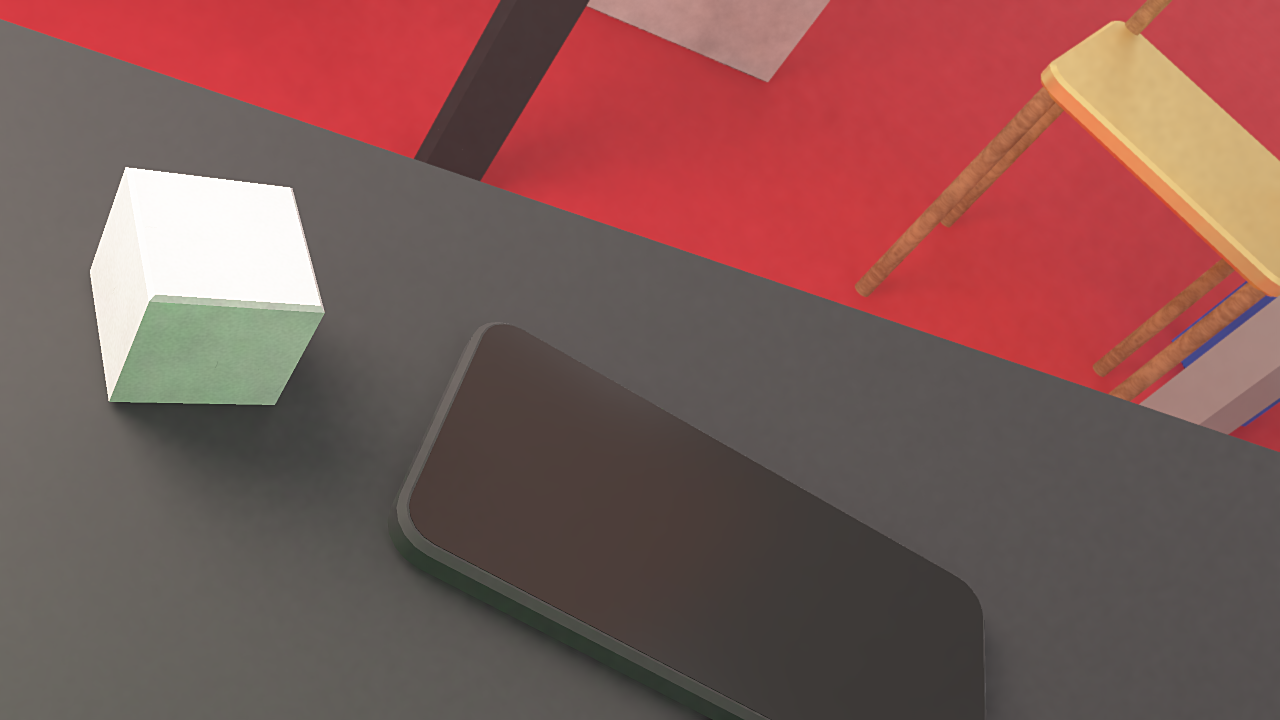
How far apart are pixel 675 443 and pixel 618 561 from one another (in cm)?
4.2

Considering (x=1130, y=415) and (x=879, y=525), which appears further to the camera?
(x=1130, y=415)

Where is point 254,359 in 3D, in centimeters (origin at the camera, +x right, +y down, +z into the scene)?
(-7.5, 0.0, 24.8)

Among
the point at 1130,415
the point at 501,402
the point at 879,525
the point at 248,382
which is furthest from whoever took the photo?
the point at 1130,415

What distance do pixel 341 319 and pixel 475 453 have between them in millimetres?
46

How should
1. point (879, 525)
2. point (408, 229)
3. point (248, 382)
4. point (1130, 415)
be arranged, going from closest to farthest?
1. point (248, 382)
2. point (408, 229)
3. point (879, 525)
4. point (1130, 415)

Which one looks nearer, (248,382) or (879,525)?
(248,382)

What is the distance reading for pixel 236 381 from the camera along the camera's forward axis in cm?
25.2

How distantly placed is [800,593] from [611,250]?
113 mm

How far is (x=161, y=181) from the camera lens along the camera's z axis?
0.242 metres

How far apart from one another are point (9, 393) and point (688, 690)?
0.475 feet

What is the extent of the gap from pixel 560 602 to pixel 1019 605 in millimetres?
152

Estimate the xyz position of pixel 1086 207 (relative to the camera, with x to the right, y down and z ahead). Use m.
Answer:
(0.942, -0.322, 2.682)

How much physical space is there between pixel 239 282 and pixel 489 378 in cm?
6.9

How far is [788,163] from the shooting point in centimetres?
215.3

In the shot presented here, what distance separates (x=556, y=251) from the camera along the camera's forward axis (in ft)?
1.125

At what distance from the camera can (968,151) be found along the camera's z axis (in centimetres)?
255.3

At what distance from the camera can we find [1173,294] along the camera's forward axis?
2635mm

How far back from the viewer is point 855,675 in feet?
0.952

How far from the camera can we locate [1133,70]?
1.899 m

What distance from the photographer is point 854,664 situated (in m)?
0.292

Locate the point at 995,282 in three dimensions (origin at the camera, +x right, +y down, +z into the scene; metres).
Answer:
(0.634, -0.138, 2.269)

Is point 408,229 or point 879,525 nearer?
point 408,229
